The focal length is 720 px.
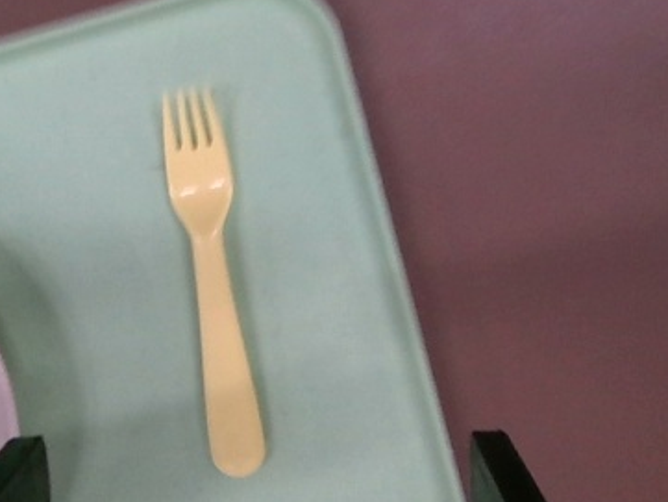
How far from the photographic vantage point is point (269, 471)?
0.298m

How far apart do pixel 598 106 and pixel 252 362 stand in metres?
0.170

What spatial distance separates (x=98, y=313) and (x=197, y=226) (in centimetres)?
5.4

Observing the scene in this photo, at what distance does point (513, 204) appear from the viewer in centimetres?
28.6

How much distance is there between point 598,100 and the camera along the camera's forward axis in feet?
0.918

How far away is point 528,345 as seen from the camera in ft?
0.976

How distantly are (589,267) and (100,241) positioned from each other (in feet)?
0.638

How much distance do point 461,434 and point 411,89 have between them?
142mm

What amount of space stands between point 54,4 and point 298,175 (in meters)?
0.115

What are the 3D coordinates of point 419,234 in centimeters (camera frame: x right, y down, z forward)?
(3.4, -0.7, 28.7)

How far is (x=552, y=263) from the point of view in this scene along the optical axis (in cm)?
29.1

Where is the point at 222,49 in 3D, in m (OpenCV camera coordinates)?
(-0.042, -0.077, 0.267)

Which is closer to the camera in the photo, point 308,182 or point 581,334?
point 308,182

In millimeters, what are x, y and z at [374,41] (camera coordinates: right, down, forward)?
(16, -81, 272)

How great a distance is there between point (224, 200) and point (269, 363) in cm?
6.8

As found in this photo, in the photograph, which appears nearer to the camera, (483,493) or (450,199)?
(483,493)

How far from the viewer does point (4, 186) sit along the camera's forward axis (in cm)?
27.3

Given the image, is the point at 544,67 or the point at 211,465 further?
the point at 211,465

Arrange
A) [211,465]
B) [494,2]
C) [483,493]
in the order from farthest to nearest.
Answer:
[211,465] → [494,2] → [483,493]

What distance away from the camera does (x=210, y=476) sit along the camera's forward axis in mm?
298

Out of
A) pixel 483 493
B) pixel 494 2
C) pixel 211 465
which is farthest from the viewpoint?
pixel 211 465

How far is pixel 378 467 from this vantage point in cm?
29.9

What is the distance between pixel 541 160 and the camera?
0.283 m
